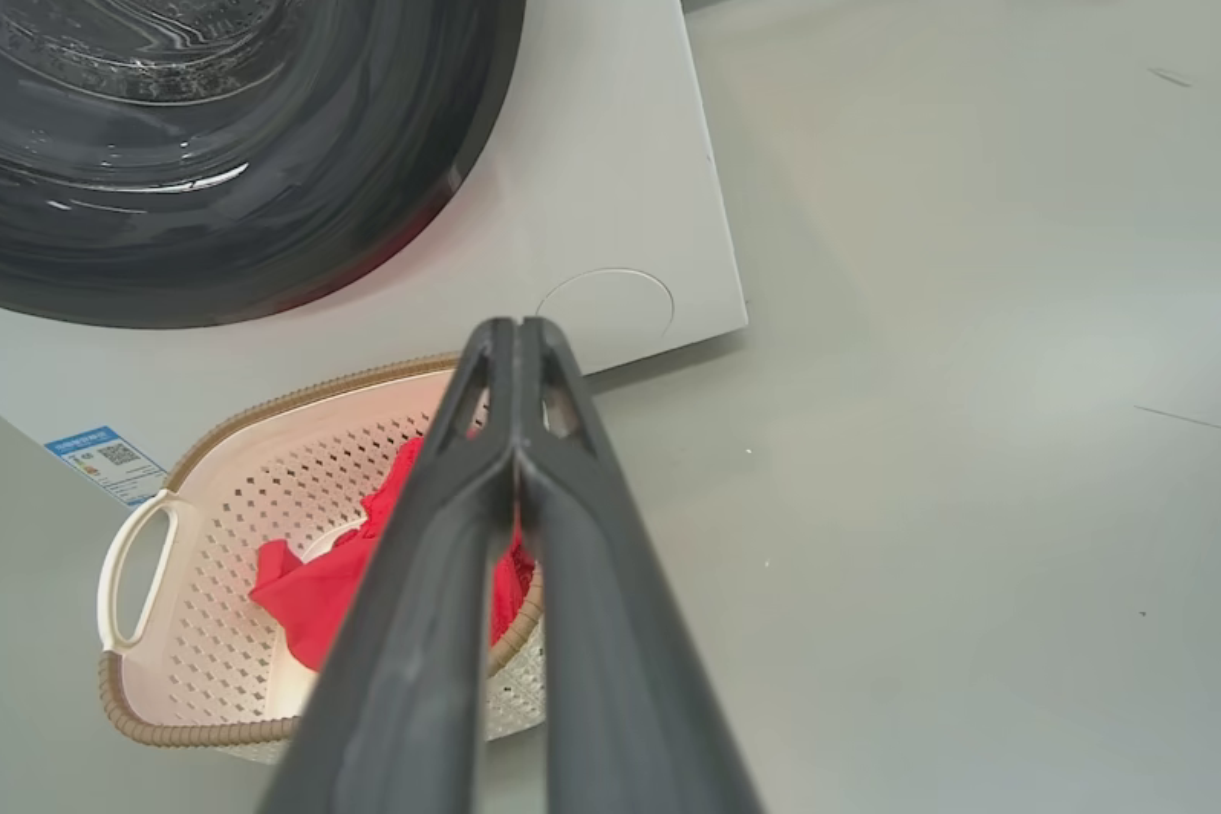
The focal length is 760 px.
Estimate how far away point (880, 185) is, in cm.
76.0
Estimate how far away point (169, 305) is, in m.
0.504
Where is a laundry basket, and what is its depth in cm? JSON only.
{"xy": [202, 681], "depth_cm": 50.2}
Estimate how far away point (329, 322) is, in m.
0.569
